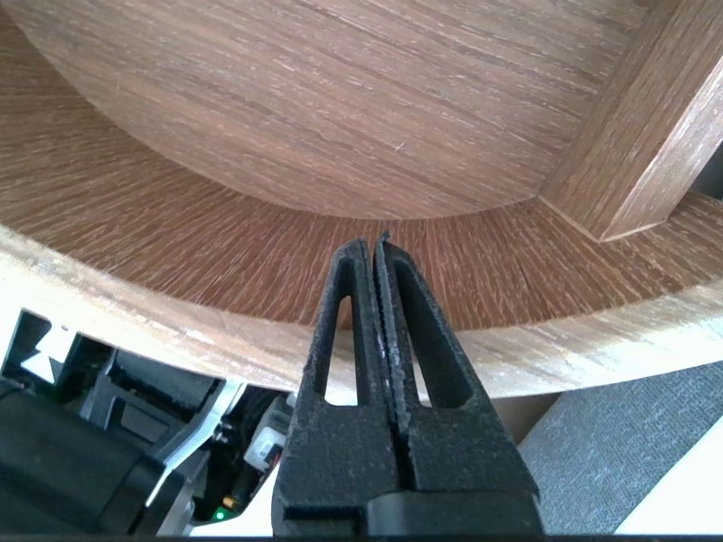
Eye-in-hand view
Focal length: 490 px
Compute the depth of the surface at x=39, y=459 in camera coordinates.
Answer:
About 0.312 meters.
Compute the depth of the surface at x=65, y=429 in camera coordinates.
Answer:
About 0.343 meters.
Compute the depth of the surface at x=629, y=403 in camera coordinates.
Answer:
About 0.552 meters.
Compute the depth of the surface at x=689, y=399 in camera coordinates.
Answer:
About 0.482 meters.
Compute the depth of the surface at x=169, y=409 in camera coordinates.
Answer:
About 0.608 meters.
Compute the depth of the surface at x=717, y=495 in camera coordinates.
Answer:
About 0.411 meters.
